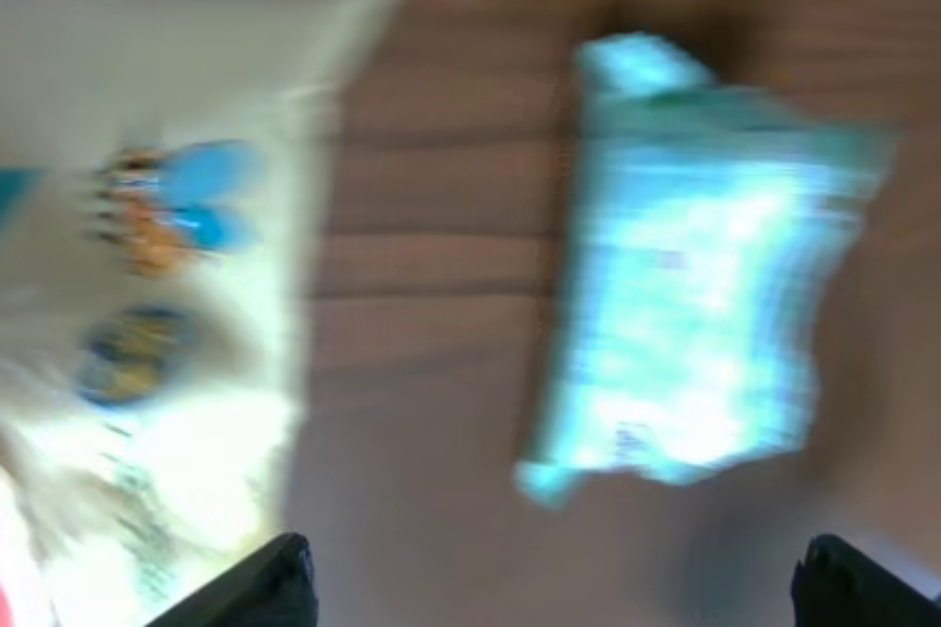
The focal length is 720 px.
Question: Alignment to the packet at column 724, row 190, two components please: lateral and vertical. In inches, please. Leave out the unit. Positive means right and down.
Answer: [+1.5, -1.2]

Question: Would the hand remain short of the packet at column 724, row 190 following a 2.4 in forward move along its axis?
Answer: Yes.

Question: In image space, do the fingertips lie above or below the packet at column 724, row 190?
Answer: Below.

